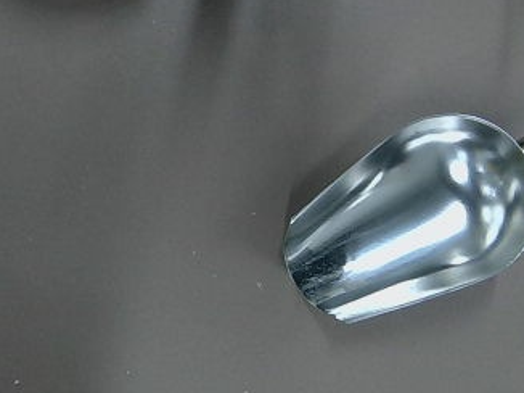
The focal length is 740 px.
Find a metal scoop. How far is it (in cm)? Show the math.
Position in the image: (434, 213)
Endpoints: (458, 115), (510, 262)
Size in the image = √((510 − 458)² + (262 − 115)²) = 156 px
Actual size ≈ 9.0 cm
Distance = focal length × actual size / size in the image = 740 × 9.0 / 156 = 42.7 cm
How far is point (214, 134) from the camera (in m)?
0.464
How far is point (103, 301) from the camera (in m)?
0.444
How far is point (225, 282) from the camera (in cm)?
45.0
